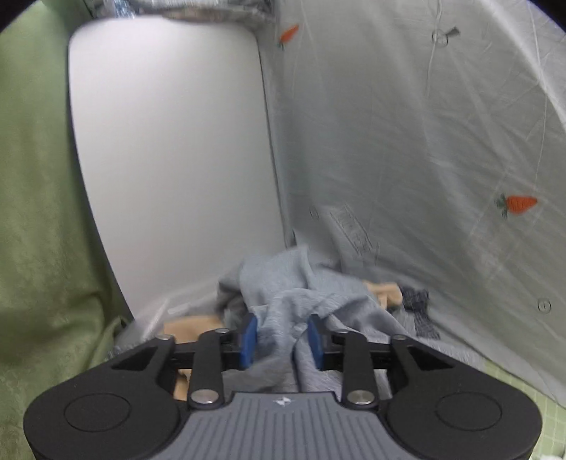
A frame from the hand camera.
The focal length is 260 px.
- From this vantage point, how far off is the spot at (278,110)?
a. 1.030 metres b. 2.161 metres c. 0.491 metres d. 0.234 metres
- c
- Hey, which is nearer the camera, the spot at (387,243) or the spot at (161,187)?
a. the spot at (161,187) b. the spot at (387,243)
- a
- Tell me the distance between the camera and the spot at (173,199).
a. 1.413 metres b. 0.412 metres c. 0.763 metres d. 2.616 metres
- b
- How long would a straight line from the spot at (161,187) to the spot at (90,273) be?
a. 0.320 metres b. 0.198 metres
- b
